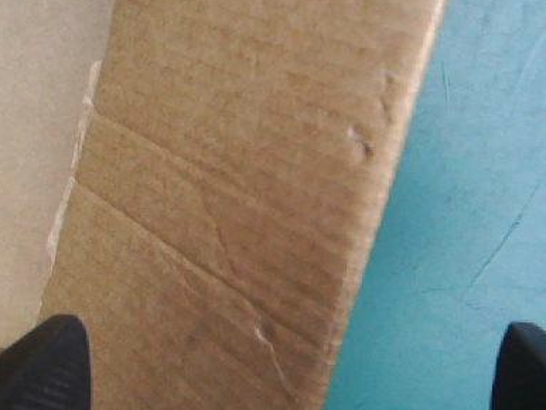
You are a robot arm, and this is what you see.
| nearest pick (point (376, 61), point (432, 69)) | point (376, 61) |
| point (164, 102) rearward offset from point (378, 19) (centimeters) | 4 |
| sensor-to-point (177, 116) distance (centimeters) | 16 |
